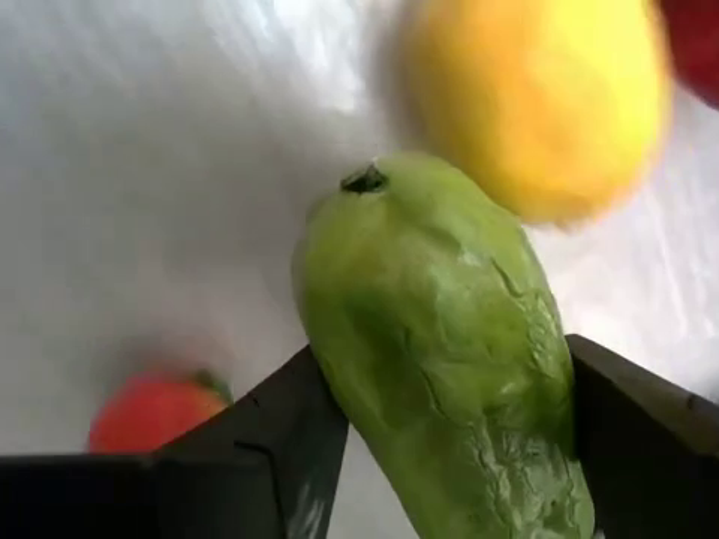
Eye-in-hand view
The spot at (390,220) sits 0.074 m from the camera.
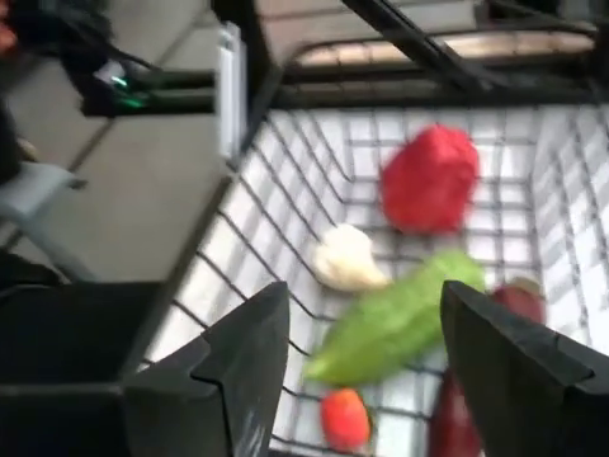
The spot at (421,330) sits 0.234 m from the camera.
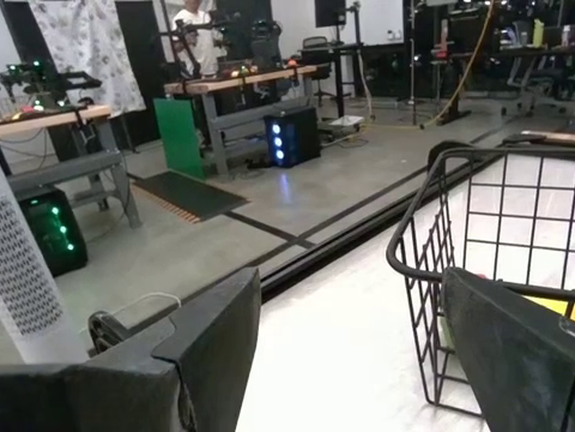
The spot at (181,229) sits 2.537 m from the camera.
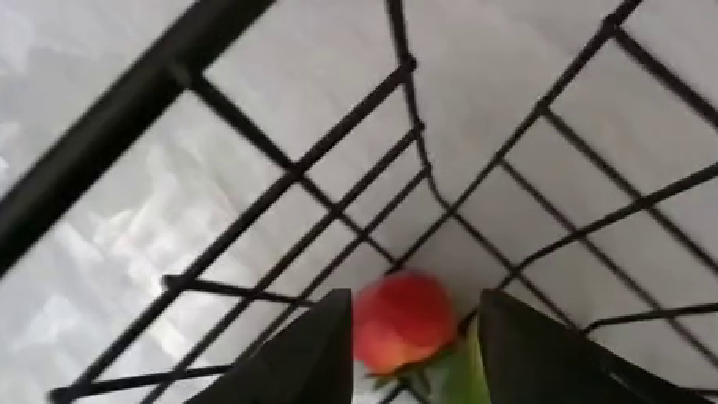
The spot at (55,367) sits 0.166 m from the camera.
